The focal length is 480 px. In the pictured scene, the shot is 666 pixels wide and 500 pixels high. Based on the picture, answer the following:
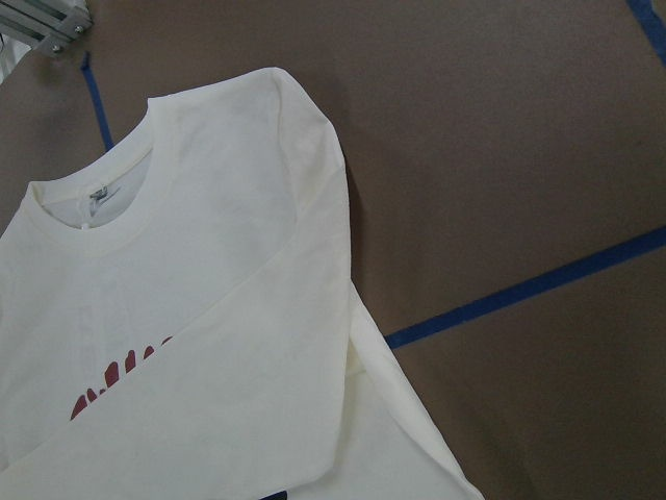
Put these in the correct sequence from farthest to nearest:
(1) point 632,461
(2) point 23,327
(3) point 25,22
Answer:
(2) point 23,327 > (3) point 25,22 > (1) point 632,461

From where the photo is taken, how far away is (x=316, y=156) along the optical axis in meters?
0.344

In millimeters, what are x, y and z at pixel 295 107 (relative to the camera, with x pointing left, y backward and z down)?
(29, -355, -104)

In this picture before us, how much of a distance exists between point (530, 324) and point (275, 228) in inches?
7.48

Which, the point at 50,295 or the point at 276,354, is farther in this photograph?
the point at 50,295

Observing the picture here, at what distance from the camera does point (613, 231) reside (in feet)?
0.888

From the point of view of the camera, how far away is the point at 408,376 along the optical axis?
0.313 meters

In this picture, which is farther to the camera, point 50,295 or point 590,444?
point 50,295

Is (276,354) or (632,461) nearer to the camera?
(632,461)

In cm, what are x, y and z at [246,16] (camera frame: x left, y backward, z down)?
(7.1, -38.9, -18.8)

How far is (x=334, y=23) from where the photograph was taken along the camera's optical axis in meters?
0.355

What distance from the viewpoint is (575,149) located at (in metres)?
0.281

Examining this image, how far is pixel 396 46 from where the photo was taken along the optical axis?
0.333 meters

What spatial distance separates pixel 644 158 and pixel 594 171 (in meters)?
0.025

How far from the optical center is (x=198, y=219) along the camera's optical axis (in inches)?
15.59

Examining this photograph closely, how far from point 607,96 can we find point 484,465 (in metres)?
0.228

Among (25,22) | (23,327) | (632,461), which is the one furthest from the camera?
(23,327)

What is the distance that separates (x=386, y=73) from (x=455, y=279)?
15.0 centimetres

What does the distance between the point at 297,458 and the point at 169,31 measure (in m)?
0.367

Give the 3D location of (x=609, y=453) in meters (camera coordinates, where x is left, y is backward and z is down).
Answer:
(-0.151, -0.264, 0.113)

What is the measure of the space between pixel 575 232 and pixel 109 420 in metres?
0.395

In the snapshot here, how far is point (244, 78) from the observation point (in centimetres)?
38.5

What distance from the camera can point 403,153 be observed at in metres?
0.327
